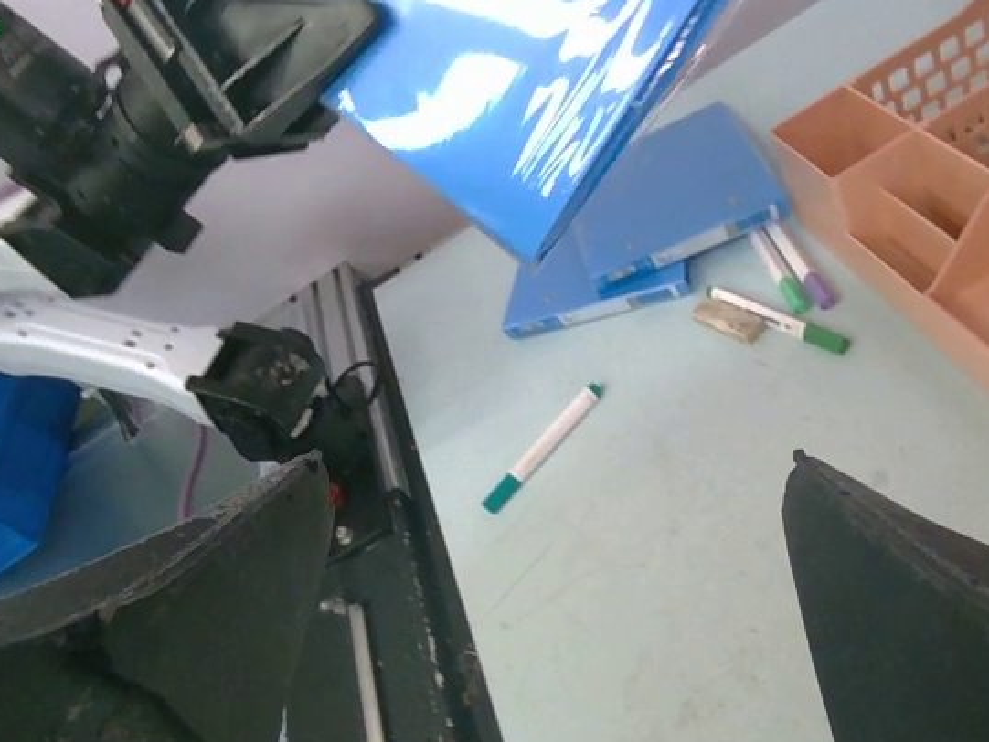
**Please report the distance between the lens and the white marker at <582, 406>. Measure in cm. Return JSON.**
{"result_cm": 59.1}

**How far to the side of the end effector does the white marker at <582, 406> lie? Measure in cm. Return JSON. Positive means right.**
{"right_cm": 1.6}

